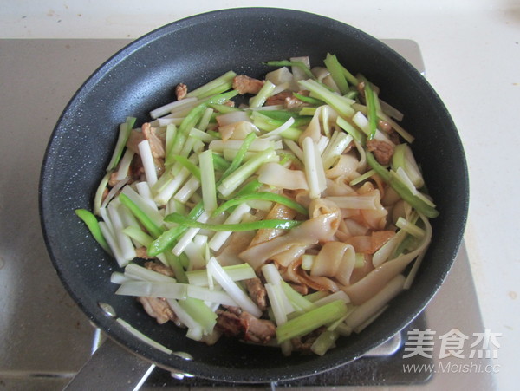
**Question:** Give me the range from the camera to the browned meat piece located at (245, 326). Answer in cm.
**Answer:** around 40.9 cm

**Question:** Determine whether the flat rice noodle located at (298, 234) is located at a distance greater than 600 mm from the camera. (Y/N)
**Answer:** N

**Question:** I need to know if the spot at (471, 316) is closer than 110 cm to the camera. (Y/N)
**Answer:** Y

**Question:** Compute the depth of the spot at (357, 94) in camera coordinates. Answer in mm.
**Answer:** around 490 mm

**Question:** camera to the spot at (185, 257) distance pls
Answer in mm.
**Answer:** around 437 mm

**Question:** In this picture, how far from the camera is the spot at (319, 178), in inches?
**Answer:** around 17.3 in

